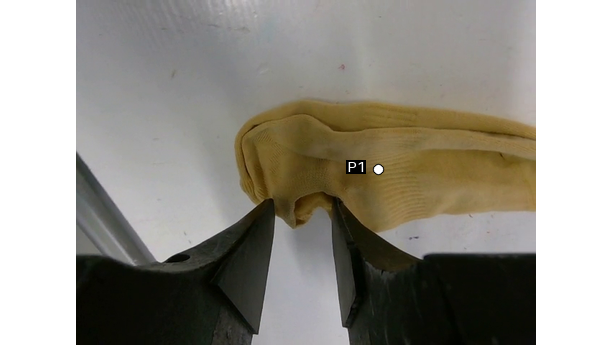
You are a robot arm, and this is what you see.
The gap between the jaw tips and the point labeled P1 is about 4.4 centimetres.
